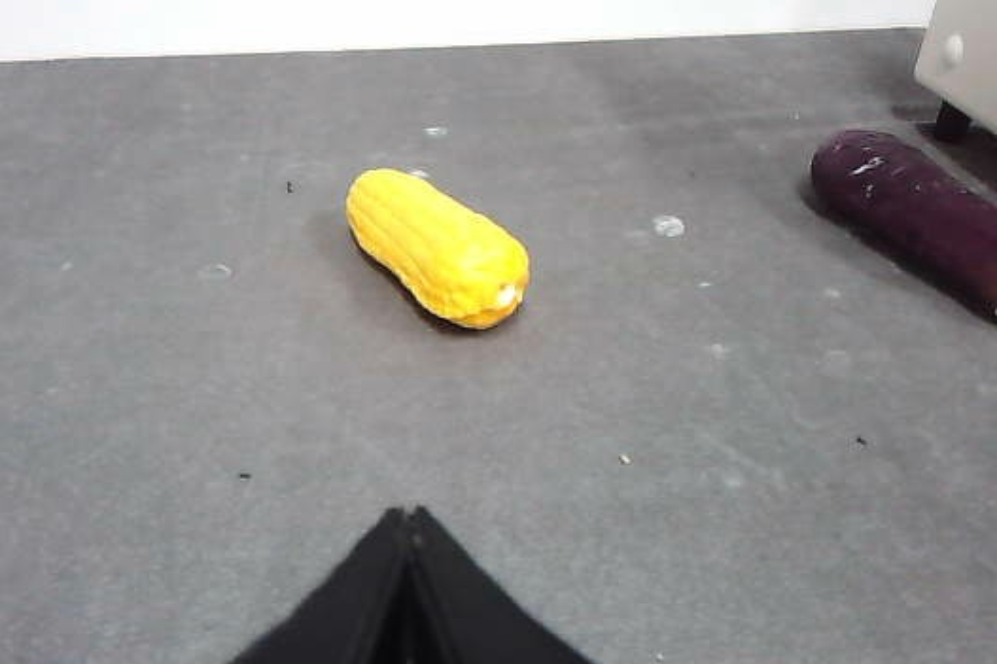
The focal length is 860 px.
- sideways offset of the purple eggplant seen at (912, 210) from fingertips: 0.23 m right.
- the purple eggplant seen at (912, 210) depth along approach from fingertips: 0.29 m.
